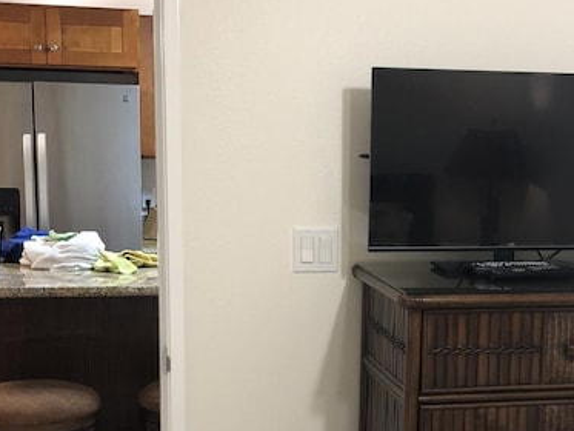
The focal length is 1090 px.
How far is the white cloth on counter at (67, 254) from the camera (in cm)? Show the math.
Edges: (22, 252), (105, 251)
Real size ≈ 32.3 cm
Apparent size = √((105 - 22)² + (252 - 251)²) = 83 px
Depth = focal length × real size / apparent size = 1090 × 32.3 / 83 = 424.2 cm
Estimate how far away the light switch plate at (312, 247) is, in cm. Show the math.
Edges: (292, 250), (339, 250)
Real size ≈ 11.8 cm
Apparent size = 339 - 292 = 47 px
Depth = focal length × real size / apparent size = 1090 × 11.8 / 47 = 273.7 cm
